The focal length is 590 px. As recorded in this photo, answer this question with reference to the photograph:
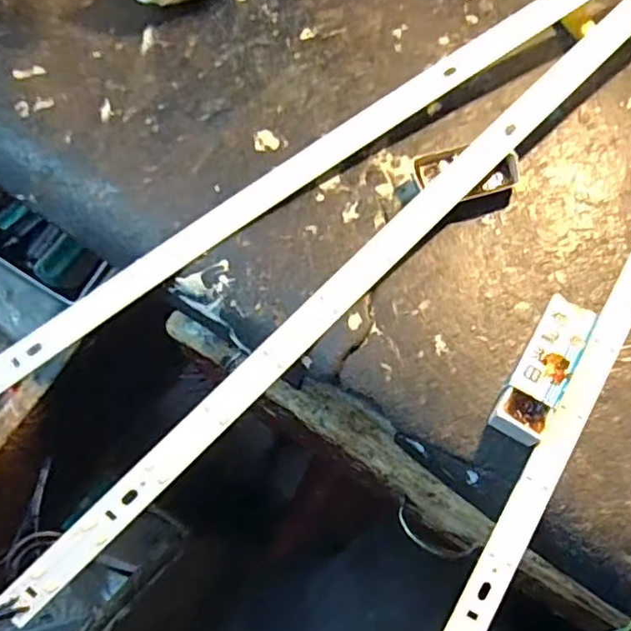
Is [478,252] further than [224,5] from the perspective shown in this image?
No

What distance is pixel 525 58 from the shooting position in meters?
0.313

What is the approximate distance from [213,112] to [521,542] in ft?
0.833

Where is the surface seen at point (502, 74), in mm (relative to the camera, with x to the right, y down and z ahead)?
(102, -126, 309)

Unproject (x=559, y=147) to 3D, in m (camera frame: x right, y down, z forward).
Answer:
(0.125, -0.084, 0.285)

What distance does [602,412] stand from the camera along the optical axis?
0.230m

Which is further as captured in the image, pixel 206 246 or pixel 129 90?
pixel 129 90

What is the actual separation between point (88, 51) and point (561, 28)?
0.254 m

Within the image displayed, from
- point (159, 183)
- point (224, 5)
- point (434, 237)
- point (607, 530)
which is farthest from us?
point (224, 5)

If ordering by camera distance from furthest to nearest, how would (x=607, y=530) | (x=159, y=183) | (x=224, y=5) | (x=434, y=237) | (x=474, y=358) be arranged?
(x=224, y=5), (x=159, y=183), (x=434, y=237), (x=474, y=358), (x=607, y=530)

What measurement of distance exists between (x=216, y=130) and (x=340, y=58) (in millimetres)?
77

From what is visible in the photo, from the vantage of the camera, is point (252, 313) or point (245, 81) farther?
point (245, 81)

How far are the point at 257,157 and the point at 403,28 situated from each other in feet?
0.364

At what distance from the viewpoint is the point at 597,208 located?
0.268 meters

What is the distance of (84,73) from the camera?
34.8 centimetres

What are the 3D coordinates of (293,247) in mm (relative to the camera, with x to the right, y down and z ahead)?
(-6, -30, 282)

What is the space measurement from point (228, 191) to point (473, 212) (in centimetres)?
11.9

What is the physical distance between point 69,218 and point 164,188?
0.047m

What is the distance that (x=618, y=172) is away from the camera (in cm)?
27.5

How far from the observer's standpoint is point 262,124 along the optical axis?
31.5 cm

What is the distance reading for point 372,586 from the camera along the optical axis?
0.362 metres

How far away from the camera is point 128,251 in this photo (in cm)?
30.6

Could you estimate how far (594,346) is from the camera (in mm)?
236
